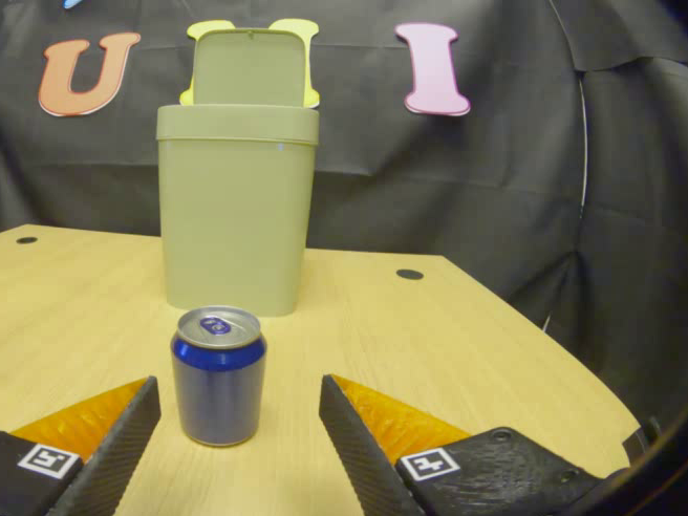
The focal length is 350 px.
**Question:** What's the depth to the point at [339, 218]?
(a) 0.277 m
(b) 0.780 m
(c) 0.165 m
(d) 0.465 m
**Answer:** b

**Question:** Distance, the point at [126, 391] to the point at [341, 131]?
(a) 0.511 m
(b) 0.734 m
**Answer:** b

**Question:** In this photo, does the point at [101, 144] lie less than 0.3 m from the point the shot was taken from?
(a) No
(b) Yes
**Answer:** a

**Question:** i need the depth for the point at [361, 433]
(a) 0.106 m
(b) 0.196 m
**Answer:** a

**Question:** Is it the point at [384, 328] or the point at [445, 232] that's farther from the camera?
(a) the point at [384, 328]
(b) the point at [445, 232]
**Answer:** b

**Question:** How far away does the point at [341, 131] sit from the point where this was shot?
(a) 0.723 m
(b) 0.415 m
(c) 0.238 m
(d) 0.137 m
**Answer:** a

